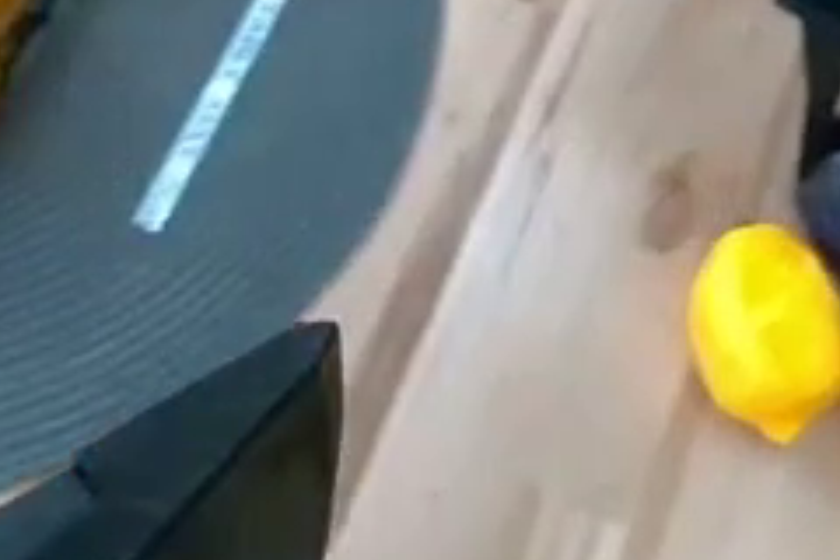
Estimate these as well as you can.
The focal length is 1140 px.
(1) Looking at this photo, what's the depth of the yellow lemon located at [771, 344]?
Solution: 35.8 centimetres
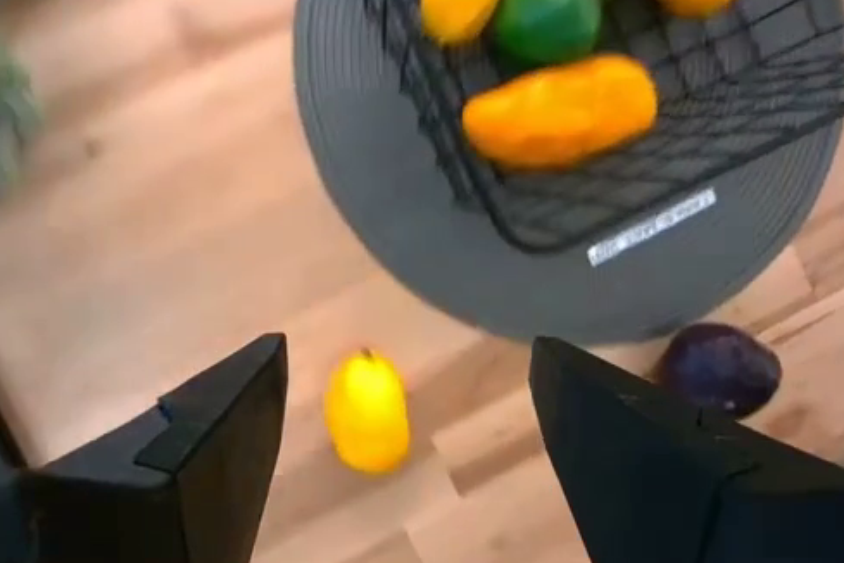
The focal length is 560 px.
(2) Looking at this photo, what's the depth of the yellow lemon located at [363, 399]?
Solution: 30.5 centimetres
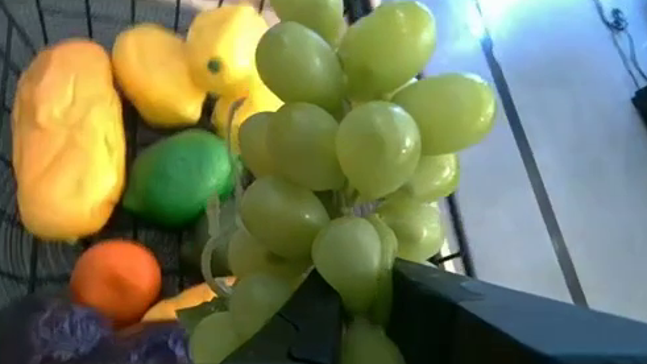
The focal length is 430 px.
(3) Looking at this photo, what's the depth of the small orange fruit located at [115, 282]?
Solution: 21.3 centimetres
